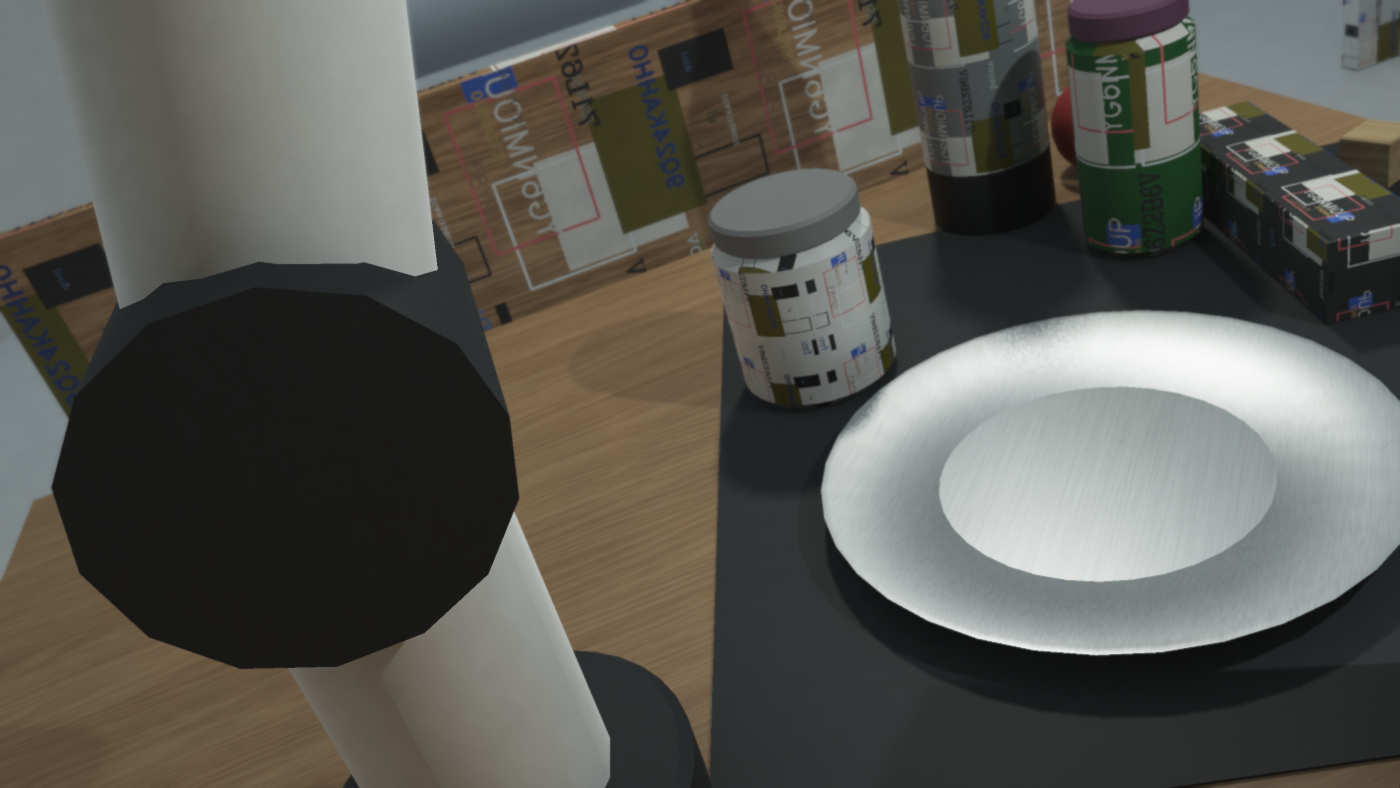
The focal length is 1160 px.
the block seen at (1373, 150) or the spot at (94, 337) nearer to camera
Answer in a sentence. Between the block seen at (1373, 150) and the spot at (94, 337), the one more in the foreground is the block seen at (1373, 150).
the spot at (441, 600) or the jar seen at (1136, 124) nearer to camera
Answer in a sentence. Between the spot at (441, 600) and the jar seen at (1136, 124), the one more in the foreground is the spot at (441, 600).
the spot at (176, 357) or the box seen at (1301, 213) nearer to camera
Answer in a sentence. Between the spot at (176, 357) and the box seen at (1301, 213), the one more in the foreground is the spot at (176, 357).
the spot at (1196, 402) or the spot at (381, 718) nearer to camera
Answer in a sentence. Between the spot at (1196, 402) and the spot at (381, 718), the one more in the foreground is the spot at (381, 718).
